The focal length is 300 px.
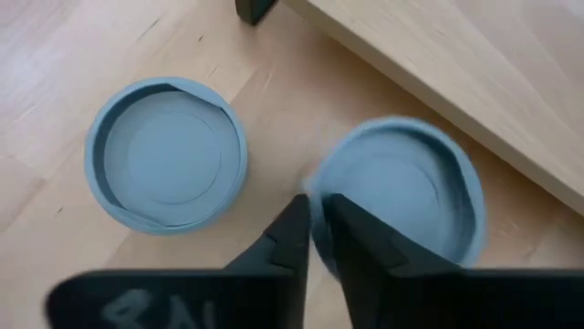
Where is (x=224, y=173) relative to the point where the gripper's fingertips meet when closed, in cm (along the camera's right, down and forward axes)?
(-3.8, -1.5, 1.1)

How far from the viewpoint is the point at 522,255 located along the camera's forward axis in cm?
16.6

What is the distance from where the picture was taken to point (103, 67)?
0.486 ft

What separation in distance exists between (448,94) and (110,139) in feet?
0.447

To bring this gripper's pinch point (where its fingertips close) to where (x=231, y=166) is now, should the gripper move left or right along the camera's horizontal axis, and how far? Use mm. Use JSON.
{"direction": "left", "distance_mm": 35}

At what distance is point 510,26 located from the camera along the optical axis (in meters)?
0.126

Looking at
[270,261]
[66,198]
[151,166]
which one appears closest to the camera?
[270,261]

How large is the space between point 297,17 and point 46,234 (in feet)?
0.546

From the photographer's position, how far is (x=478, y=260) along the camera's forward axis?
0.533ft

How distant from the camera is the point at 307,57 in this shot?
6.36 inches

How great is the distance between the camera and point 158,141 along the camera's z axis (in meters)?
0.120

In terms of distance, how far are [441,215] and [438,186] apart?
0.033ft

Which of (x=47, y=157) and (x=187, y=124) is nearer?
(x=187, y=124)

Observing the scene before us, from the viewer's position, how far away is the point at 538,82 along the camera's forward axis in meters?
0.125

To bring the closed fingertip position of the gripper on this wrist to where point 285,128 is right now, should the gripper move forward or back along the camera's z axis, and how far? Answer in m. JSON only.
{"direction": "forward", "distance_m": 0.048}

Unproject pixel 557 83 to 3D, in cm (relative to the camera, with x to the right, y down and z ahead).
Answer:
(11.4, -3.5, 12.6)

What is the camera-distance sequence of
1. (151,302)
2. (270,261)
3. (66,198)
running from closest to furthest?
(151,302) → (270,261) → (66,198)

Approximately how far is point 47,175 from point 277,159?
111 millimetres

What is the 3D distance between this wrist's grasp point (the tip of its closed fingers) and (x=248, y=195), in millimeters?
53

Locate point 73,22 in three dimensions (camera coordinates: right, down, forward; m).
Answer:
(-0.110, -0.072, 0.148)

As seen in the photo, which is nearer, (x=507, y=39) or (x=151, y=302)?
(x=151, y=302)

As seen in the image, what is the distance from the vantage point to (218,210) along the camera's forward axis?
0.383ft

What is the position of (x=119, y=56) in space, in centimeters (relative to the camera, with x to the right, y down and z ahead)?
(-8.8, -5.5, 14.9)

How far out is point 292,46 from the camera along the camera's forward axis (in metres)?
0.161

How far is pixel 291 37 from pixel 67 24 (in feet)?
0.373

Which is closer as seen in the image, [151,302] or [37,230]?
[151,302]

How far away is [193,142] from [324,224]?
6.3 centimetres
